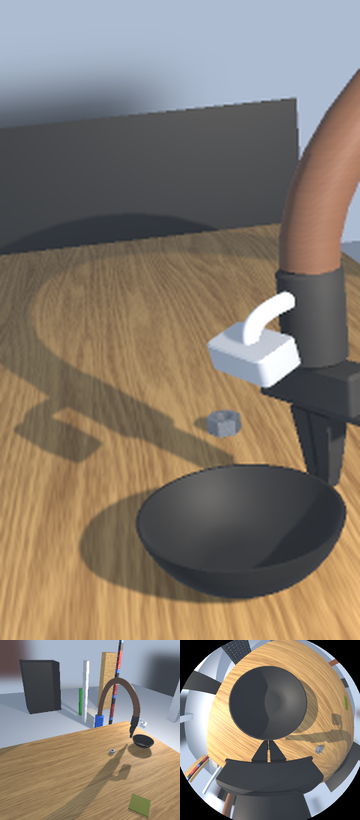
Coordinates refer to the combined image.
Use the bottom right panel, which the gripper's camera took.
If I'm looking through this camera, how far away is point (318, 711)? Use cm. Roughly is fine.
around 15 cm
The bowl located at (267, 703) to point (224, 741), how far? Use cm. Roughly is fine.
around 19 cm
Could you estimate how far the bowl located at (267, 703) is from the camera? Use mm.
around 139 mm
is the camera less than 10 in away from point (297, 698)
yep
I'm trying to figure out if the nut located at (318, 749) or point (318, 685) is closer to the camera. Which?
point (318, 685)
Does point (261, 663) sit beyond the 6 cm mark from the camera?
yep
